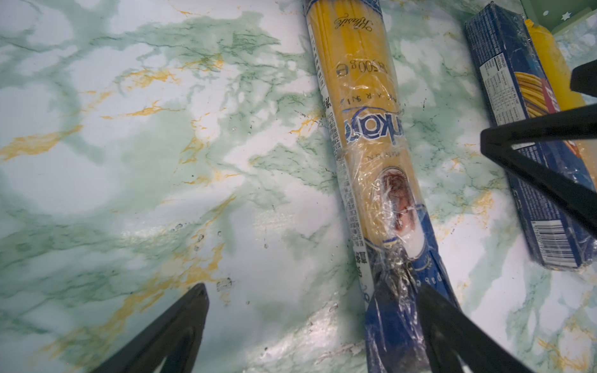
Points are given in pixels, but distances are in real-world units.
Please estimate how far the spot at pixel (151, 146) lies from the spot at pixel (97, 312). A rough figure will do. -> The distance separating the spot at pixel (151, 146) and the spot at pixel (97, 312) is roughly 0.09 m.
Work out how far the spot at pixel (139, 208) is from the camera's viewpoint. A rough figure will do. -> The camera sees the spot at pixel (139, 208) at a depth of 0.13 m.
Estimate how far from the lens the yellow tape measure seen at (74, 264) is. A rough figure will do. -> The camera can't see the yellow tape measure from here.
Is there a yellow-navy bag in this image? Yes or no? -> Yes.
